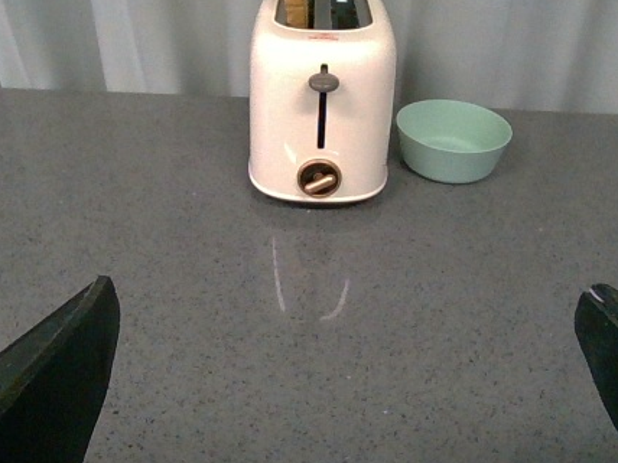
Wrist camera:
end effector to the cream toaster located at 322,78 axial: 0.360m.
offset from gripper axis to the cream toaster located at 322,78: Right: 0.017m, down: 0.090m.
